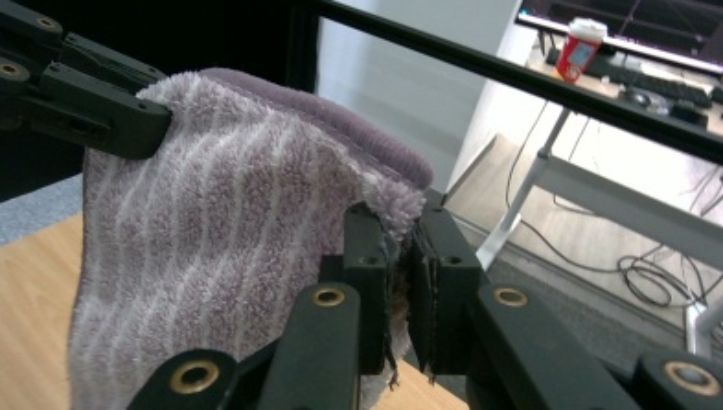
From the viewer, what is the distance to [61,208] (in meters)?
1.39

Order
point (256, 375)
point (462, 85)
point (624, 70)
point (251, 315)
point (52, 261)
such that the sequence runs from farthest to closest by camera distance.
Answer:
point (462, 85), point (624, 70), point (52, 261), point (251, 315), point (256, 375)

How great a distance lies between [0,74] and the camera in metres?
0.12

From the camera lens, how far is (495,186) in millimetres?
1977

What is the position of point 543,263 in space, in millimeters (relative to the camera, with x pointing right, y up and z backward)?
(735, -238, -1611)

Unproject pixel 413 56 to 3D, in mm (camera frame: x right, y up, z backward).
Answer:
(188, 544, -1464)

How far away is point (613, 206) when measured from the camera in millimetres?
1456

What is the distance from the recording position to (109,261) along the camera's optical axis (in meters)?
0.16

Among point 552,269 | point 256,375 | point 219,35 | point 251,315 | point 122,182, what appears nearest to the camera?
point 256,375

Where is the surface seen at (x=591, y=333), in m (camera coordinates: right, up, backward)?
(0.798, -0.447, -1.379)

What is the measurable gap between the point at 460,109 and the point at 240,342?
1.47m

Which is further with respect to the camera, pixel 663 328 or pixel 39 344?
pixel 663 328

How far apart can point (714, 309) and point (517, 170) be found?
99.5cm

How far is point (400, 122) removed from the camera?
5.389 feet

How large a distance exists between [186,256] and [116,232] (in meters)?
0.04

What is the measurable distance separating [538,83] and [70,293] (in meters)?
0.94

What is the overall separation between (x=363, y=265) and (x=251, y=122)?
0.09 meters

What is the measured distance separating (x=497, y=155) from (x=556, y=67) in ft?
3.91

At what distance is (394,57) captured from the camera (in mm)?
1502

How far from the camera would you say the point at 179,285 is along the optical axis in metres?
0.14

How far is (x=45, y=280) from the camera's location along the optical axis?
454mm

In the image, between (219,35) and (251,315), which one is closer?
(251,315)

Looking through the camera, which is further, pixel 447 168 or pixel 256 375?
pixel 447 168
